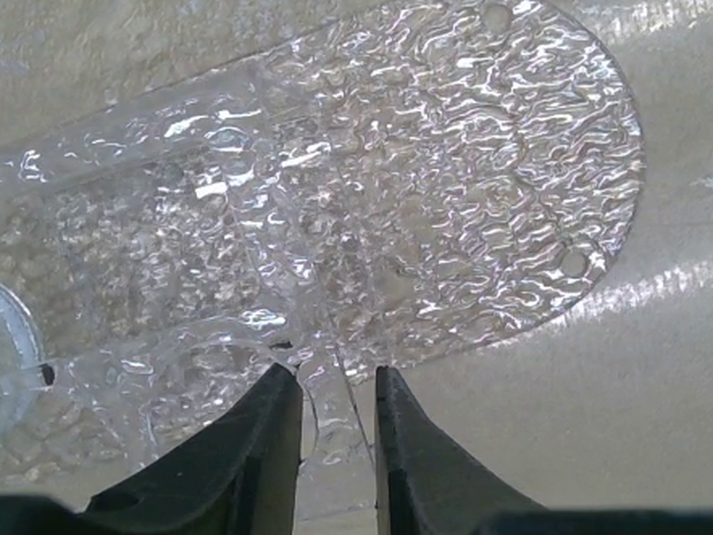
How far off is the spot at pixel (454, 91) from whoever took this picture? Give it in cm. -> around 20.4 cm
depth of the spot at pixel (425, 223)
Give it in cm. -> around 21.2 cm
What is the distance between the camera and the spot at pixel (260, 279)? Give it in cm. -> around 21.8 cm
